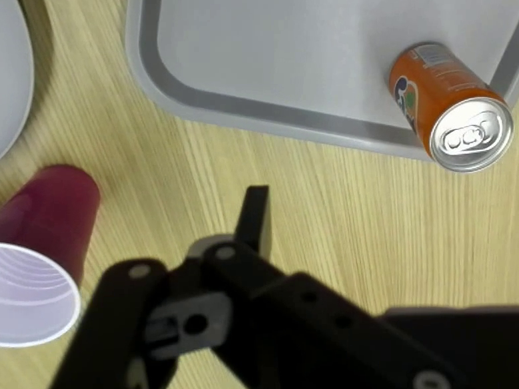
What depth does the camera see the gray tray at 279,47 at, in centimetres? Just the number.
36.9
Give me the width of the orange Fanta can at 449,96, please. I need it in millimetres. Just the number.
54
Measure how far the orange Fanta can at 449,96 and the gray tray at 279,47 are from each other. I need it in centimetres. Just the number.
13.7
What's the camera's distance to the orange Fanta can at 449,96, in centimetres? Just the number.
29.9
